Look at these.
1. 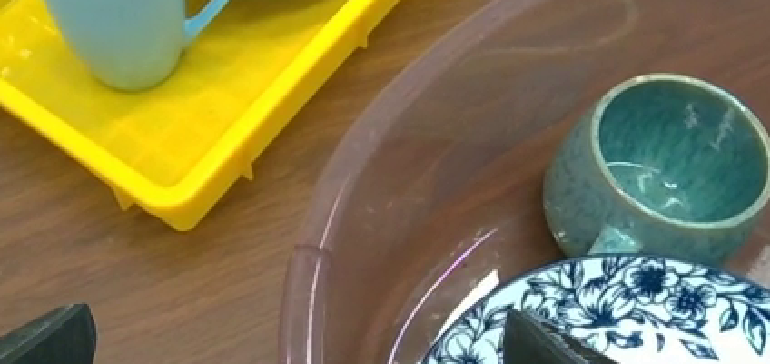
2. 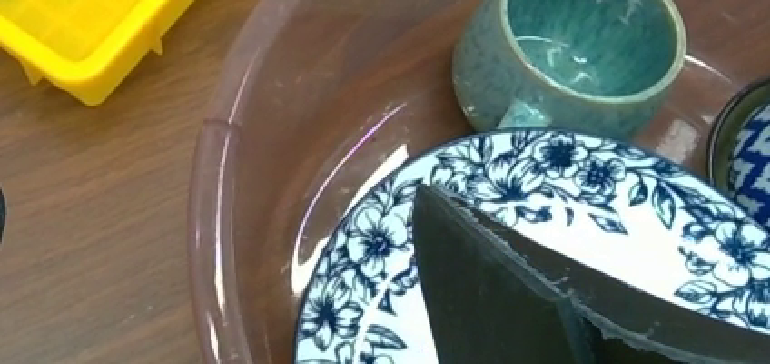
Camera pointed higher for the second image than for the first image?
no

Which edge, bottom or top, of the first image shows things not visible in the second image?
top

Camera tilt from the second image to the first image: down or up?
up

